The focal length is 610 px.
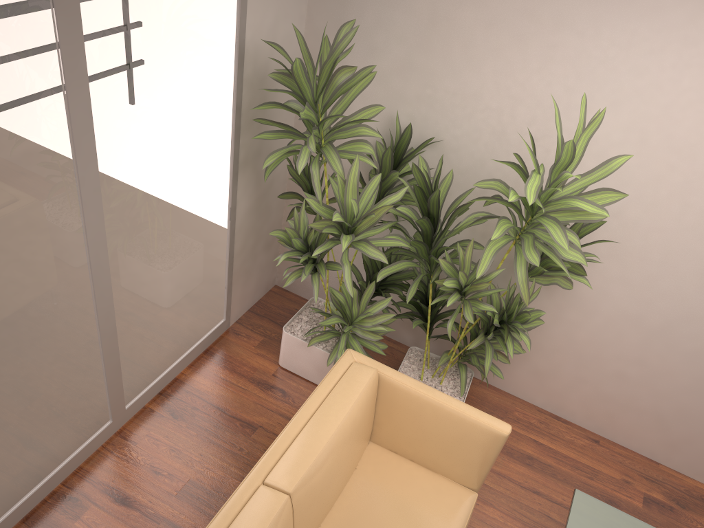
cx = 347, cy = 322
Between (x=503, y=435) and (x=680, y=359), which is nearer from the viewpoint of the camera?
(x=503, y=435)

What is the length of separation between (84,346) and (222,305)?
118 cm

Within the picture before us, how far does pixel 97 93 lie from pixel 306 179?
1239mm

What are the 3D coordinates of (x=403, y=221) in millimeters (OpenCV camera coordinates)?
(345, -620, 3714)

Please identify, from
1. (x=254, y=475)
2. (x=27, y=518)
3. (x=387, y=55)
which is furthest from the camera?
(x=387, y=55)

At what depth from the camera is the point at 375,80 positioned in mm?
3311

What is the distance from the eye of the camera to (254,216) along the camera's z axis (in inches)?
147

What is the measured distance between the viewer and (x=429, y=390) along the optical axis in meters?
2.84

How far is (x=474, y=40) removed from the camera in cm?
297

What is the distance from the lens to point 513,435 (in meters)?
3.79

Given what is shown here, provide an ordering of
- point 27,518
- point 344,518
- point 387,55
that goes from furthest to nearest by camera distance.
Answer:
point 387,55 → point 27,518 → point 344,518

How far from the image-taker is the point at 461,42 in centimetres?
300

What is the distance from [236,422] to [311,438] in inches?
45.0

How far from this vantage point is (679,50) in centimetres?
262

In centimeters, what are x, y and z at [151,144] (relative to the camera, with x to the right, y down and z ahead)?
(-83, -76, 258)

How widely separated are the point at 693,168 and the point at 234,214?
2.35m

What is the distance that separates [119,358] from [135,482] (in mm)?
653

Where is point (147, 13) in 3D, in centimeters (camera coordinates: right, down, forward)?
(-74, -115, 225)

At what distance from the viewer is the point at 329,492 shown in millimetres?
2586

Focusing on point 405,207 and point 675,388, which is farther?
point 675,388

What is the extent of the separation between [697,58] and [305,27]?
6.36 ft

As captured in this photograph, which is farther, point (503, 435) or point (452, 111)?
point (452, 111)

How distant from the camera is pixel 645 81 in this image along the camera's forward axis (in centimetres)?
274
